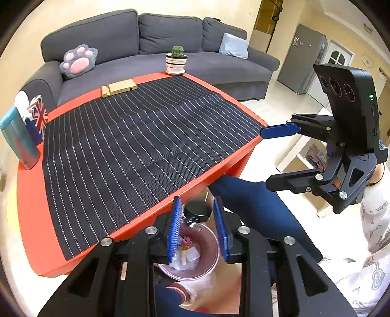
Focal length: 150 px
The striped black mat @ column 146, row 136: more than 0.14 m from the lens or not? Yep
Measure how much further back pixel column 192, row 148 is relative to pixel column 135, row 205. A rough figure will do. 0.09 m
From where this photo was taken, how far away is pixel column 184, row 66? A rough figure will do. 0.79 m
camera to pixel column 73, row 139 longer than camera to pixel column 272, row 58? Nope
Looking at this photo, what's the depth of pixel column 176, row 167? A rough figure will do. 0.28 m
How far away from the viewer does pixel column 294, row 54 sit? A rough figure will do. 2.03 m
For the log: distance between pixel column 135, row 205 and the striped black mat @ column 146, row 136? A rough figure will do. 0.16 m
